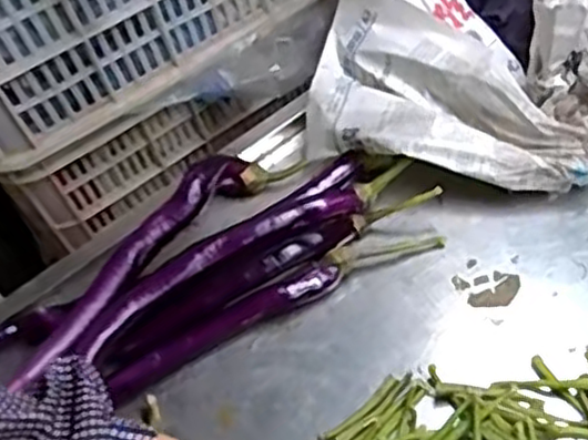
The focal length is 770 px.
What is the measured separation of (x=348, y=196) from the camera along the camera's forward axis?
0.665 metres

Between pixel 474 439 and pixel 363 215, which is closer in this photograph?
pixel 474 439

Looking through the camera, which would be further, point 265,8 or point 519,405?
point 265,8

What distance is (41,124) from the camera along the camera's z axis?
92.3 cm

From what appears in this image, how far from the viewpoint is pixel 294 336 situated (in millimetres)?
626

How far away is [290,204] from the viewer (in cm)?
65.9

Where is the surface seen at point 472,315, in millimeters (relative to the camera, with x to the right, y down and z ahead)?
(142, 76, 603)

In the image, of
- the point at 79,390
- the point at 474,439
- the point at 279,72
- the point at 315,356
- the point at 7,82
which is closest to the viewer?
the point at 79,390

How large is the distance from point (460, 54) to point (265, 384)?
316mm

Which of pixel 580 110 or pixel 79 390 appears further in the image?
pixel 580 110

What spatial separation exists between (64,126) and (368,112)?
1.332 ft

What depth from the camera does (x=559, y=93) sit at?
2.078 ft

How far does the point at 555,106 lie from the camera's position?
63.7 cm

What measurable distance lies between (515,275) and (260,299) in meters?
0.208

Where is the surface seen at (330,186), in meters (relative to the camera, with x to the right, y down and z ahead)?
(0.033, -0.029, 0.688)

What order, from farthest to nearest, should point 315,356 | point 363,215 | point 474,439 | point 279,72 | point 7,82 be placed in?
1. point 279,72
2. point 7,82
3. point 363,215
4. point 315,356
5. point 474,439

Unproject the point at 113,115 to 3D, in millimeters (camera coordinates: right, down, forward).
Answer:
(-205, -120, 947)

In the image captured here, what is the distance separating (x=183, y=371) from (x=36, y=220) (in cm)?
47.7

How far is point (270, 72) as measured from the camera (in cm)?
95.3

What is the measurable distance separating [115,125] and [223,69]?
0.466ft

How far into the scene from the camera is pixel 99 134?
0.951 m

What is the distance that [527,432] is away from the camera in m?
0.515

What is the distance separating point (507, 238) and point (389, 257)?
0.101m
